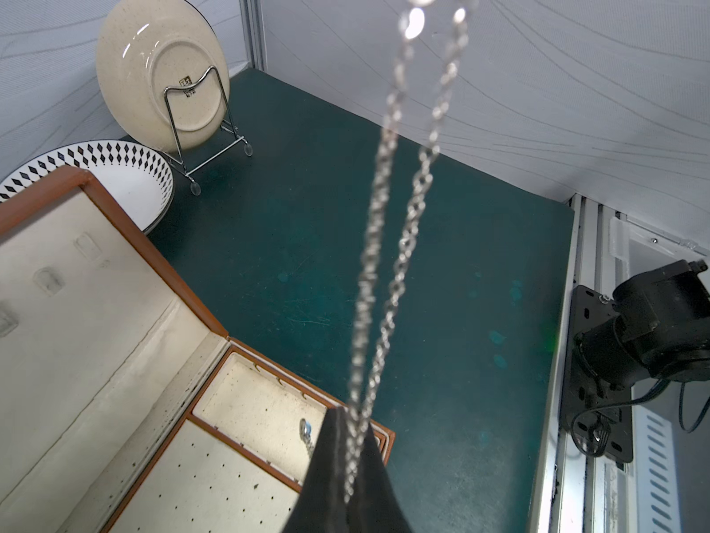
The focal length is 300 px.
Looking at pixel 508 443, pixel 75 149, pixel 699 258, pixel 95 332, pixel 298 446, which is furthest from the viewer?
pixel 699 258

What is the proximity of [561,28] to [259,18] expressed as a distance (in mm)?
557

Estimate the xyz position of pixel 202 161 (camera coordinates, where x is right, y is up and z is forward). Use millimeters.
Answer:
(-251, 161, 477)

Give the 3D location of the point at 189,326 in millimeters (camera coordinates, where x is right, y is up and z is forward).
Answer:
(-146, -49, 260)

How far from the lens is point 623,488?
31.0 centimetres

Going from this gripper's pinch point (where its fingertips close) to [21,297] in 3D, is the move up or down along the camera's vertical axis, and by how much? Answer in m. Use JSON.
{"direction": "up", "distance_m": 0.032}

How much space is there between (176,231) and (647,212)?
749 millimetres

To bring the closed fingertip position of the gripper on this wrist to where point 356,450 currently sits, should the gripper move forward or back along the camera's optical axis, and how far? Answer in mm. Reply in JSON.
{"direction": "back", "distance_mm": 22}

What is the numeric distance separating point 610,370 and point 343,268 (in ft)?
1.058

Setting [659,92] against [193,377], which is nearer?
[193,377]

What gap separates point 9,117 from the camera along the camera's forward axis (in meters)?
0.377

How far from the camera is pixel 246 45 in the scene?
2.105ft

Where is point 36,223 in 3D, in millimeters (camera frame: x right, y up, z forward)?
(-170, 21, 153)

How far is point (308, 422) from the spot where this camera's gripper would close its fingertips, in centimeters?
18.8

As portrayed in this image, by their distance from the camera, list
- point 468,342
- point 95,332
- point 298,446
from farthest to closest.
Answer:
point 468,342 > point 298,446 > point 95,332

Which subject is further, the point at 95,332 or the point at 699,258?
the point at 699,258

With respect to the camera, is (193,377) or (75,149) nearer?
(193,377)

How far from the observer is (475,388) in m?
0.345

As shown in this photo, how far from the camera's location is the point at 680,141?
432 mm

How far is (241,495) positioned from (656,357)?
38.3 centimetres

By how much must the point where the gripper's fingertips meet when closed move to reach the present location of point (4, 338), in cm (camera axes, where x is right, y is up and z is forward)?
(-18.3, 1.2, 5.6)

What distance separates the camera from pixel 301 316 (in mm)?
362

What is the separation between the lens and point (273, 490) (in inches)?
8.80

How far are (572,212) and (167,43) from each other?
0.647 meters

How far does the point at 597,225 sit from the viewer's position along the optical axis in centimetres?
52.3

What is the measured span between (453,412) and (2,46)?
0.672m

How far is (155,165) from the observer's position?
1.389ft
